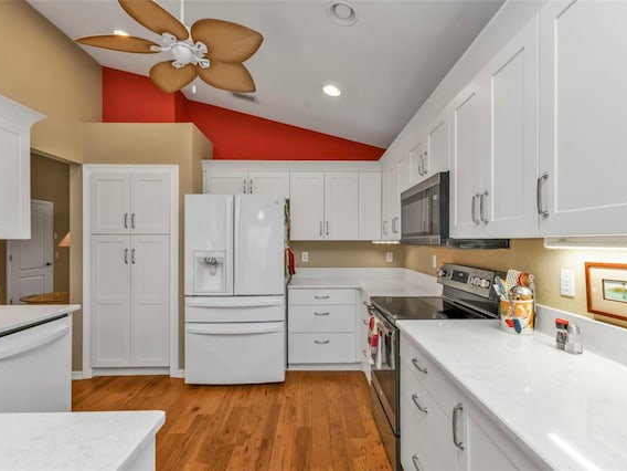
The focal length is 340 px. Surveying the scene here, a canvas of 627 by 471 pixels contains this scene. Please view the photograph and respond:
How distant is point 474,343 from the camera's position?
4.69 ft

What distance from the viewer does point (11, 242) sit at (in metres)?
4.65

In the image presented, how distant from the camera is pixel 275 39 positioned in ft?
7.91

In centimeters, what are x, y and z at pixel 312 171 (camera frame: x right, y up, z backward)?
(0, 70, -374)

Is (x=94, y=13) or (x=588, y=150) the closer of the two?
(x=588, y=150)

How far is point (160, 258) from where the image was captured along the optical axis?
3.40m

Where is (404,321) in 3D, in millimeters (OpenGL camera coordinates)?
(500, -468, -1847)

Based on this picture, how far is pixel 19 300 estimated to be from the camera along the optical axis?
4.56m

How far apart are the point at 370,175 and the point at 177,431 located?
2.90 m

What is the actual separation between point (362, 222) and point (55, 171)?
177 inches

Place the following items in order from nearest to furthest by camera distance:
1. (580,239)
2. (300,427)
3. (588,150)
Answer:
1. (588,150)
2. (580,239)
3. (300,427)

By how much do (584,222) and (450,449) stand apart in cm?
86

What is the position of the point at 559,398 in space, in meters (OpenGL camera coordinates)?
(0.68, -0.45, -0.92)

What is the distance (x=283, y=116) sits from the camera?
383 cm

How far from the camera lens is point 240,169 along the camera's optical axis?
12.2 ft

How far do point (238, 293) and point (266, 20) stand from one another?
2155 millimetres

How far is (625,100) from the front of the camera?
805mm

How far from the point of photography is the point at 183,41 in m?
1.79

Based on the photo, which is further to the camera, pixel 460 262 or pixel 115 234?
pixel 115 234

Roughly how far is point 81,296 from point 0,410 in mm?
1771

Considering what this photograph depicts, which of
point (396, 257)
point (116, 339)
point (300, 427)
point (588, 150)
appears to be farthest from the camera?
point (396, 257)

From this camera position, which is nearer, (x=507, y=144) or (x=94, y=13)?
(x=507, y=144)

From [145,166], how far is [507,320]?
3.33 meters
